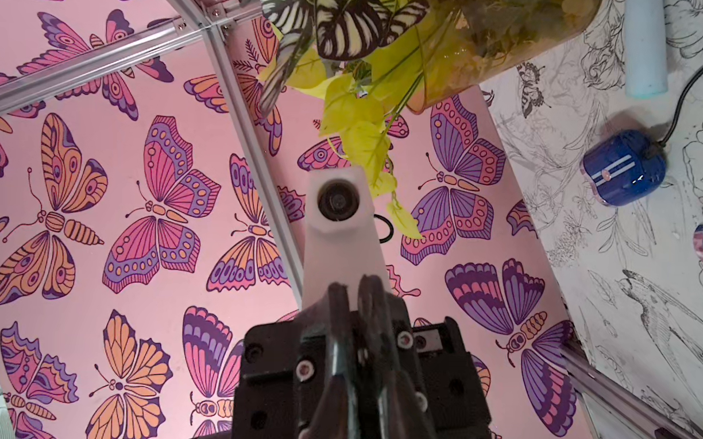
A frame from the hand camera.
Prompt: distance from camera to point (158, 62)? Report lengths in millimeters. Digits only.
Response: 697

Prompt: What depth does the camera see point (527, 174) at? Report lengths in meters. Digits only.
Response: 0.556

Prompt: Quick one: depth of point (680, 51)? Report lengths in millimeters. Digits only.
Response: 255

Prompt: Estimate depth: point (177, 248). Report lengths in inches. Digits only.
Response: 28.2

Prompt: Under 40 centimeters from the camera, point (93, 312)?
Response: No

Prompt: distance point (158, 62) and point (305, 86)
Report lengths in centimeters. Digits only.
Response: 47.3

